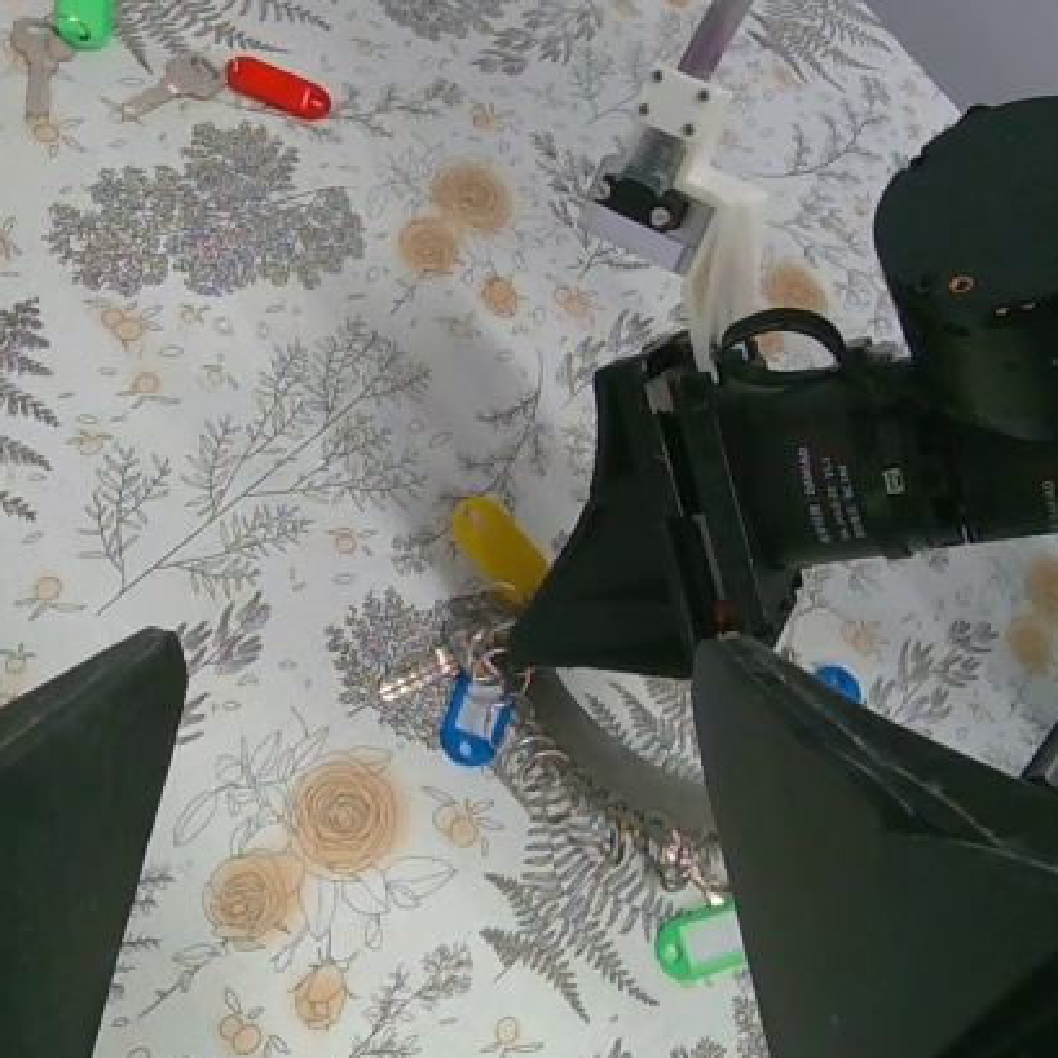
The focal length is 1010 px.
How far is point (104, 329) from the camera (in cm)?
38.3
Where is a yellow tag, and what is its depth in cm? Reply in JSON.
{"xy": [490, 536], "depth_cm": 39.5}
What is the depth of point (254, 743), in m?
0.345
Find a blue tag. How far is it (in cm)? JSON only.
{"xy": [479, 712], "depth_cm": 37.5}
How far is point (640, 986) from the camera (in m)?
0.360
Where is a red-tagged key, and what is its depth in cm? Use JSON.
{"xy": [265, 84], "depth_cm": 44.9}
